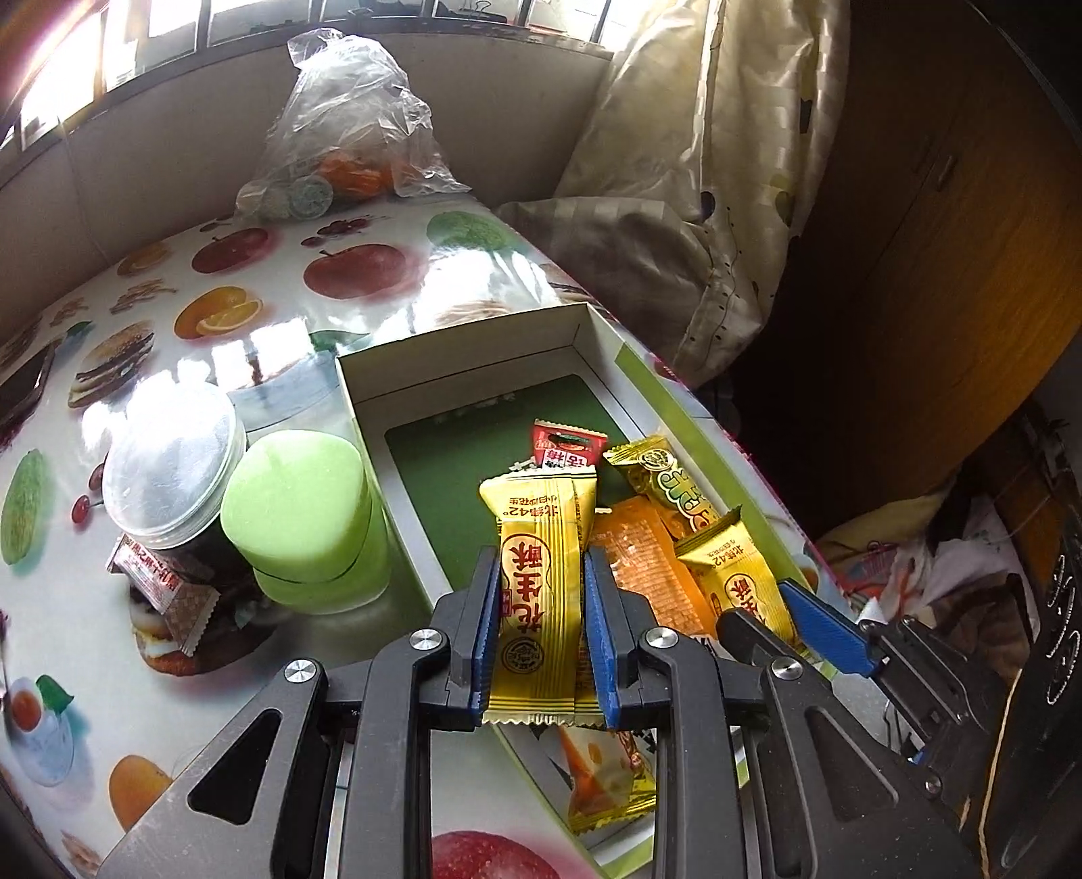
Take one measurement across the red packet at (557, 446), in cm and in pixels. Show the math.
True span ≈ 3.4 cm
Endpoints: (532, 442), (600, 454)
Span in pixels = √((600 - 532)² + (454 - 442)²) = 69 px
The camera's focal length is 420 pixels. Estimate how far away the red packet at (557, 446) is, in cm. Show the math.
Depth = focal length · true span / span in pixels = 420 · 3.4 / 69 = 20.7 cm
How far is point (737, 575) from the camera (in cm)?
14.7
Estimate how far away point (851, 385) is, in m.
0.648
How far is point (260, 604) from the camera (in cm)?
14.2
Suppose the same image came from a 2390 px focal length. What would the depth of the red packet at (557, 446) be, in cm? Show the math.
Depth = focal length · true span / span in pixels = 2390 · 3.4 / 69 = 117.8 cm
